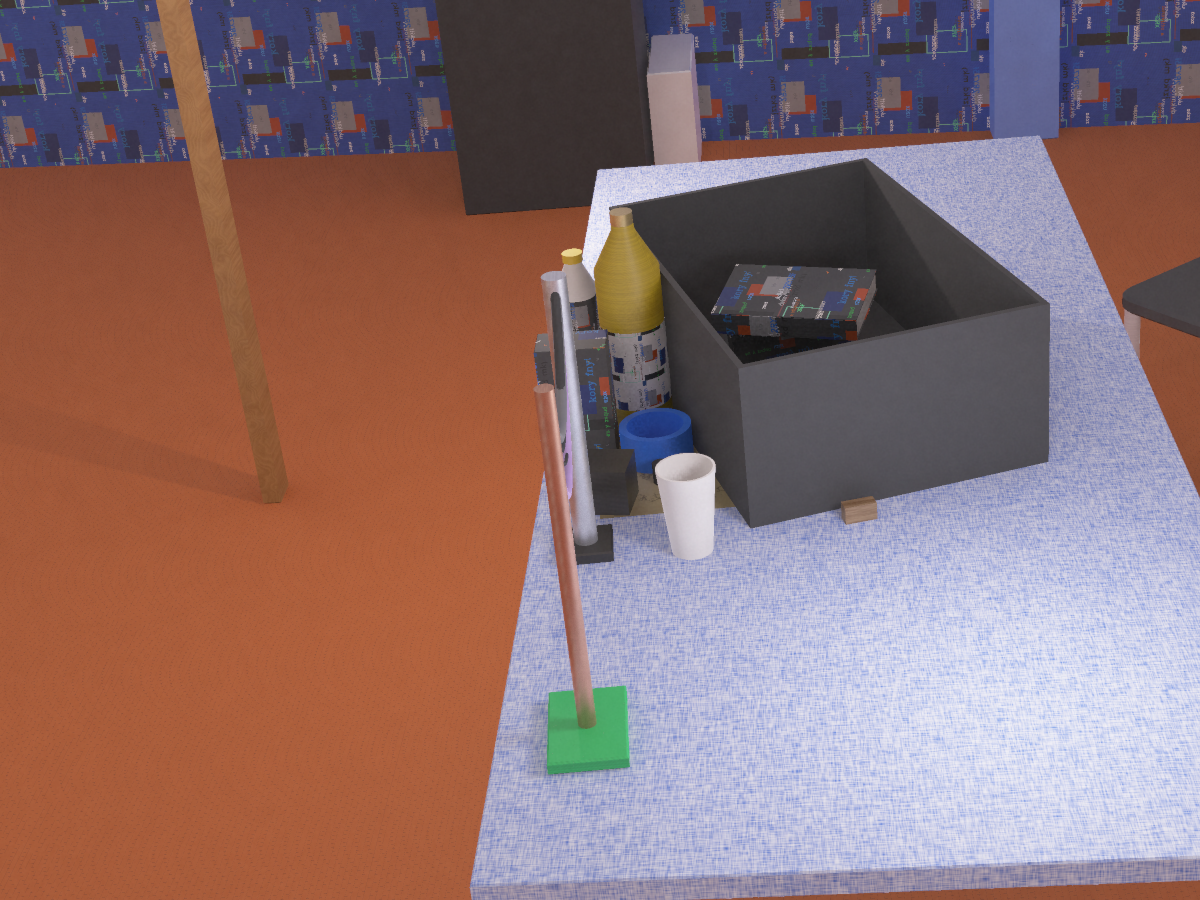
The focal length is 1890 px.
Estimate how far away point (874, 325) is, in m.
2.817
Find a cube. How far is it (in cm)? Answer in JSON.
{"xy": [613, 480], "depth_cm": 237.8}
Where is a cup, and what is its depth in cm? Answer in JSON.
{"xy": [688, 503], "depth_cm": 224.2}
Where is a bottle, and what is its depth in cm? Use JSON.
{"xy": [633, 318], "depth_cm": 250.2}
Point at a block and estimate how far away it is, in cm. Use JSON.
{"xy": [859, 510], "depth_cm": 231.8}
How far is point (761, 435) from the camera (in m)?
2.284
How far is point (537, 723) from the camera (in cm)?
202.6
